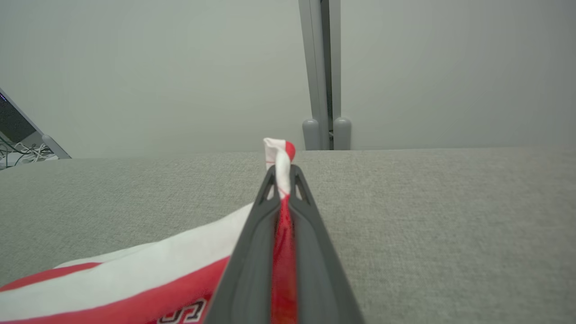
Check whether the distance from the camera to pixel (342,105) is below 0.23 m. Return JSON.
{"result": false}
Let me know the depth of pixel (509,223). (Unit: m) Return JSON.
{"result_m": 0.137}
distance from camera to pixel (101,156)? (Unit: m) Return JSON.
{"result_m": 0.792}
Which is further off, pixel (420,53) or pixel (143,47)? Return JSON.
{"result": "pixel (143,47)"}
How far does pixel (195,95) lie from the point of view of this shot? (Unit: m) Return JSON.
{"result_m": 0.529}
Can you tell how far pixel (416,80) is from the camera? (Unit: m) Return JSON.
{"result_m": 0.408}
